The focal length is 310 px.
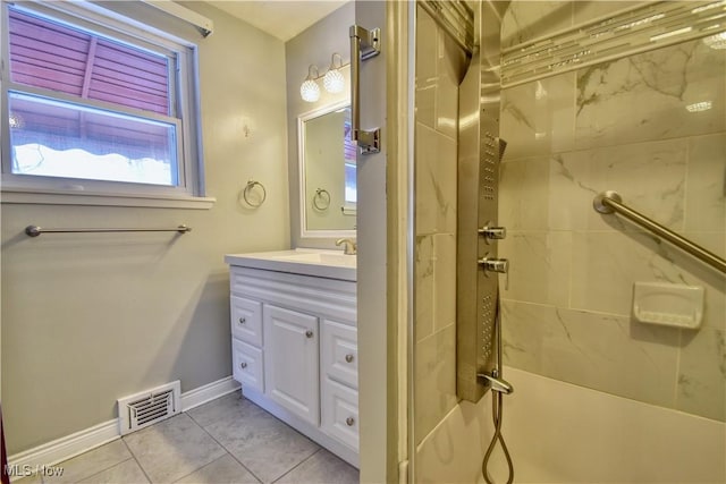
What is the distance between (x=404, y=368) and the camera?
71 centimetres

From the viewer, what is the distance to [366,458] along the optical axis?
0.76m

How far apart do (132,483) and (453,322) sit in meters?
1.47

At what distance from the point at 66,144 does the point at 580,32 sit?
86.7 inches

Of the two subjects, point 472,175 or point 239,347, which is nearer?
point 472,175

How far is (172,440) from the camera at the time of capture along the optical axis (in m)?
1.51

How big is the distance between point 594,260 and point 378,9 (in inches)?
40.1

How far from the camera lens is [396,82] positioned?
0.66 meters

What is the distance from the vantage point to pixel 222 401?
1.85 m

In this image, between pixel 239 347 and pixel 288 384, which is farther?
pixel 239 347

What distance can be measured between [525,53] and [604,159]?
0.48 meters

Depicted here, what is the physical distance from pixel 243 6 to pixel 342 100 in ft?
2.60

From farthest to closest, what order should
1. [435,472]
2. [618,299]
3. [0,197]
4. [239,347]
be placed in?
[239,347] > [0,197] > [618,299] > [435,472]

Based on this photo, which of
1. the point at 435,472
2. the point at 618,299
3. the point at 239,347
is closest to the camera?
the point at 435,472

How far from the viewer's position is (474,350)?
3.01 feet

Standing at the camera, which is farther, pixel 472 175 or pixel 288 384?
pixel 288 384

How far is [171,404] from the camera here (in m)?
1.71

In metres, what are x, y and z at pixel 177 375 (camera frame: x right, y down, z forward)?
(-1.06, 0.77, 1.75)

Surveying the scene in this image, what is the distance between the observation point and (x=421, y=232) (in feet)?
2.38

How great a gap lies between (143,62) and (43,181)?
0.84m

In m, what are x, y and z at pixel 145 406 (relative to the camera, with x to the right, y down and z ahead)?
(-1.15, 0.87, 1.62)

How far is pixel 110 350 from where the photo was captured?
153 cm

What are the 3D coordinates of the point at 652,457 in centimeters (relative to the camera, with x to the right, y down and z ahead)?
(91, 68, 96)
